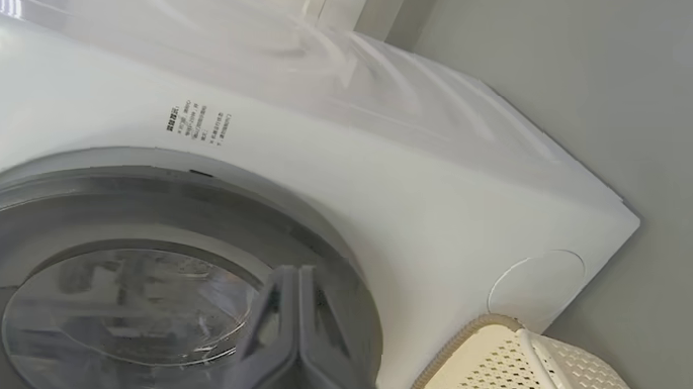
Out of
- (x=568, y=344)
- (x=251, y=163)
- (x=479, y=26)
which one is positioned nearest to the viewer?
(x=251, y=163)

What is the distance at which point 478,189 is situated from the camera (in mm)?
486

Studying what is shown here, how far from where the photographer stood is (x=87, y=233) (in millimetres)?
390

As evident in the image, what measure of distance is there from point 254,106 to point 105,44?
12.2cm

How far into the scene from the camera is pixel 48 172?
1.193ft

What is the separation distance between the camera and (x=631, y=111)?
2.085 feet

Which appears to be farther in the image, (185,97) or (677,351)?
(677,351)

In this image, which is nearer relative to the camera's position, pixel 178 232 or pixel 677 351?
pixel 178 232

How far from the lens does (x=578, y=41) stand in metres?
0.753

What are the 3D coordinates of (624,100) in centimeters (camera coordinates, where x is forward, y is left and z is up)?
(64.8, -32.9, 11.1)

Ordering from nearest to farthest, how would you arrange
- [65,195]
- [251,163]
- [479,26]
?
[65,195]
[251,163]
[479,26]

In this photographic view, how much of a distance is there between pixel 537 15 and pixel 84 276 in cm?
77.4

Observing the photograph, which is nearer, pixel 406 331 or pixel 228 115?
pixel 228 115

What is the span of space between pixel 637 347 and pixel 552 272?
108 millimetres

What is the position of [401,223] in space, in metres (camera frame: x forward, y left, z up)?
(0.483, -0.050, -0.028)

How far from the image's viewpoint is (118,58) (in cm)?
36.5

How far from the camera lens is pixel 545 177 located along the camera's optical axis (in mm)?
550

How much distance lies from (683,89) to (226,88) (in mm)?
492

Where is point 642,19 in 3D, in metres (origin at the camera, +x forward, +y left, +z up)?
(0.664, -0.355, 0.210)

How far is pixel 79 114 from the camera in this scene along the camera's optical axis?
1.210ft

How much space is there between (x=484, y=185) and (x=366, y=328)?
0.176m

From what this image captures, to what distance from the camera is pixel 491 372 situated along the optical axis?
58.4 centimetres

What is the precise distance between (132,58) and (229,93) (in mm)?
77
